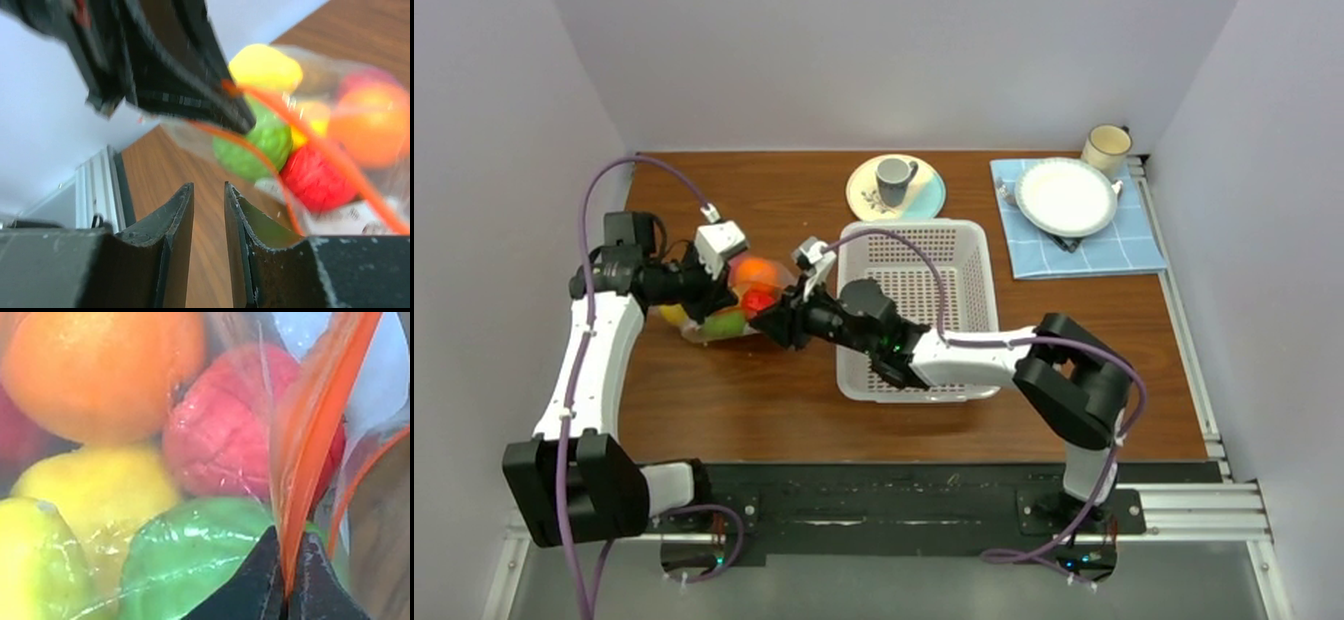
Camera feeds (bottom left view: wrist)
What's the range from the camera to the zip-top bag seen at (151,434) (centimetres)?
approx. 24.8 cm
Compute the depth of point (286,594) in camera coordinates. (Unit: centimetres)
approx. 10.5 cm
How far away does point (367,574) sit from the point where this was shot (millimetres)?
approx. 305 mm
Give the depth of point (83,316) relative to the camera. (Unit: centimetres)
approx. 23.5 cm
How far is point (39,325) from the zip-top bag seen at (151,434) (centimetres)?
approx. 5.6 cm
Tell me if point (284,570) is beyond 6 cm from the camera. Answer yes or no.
yes
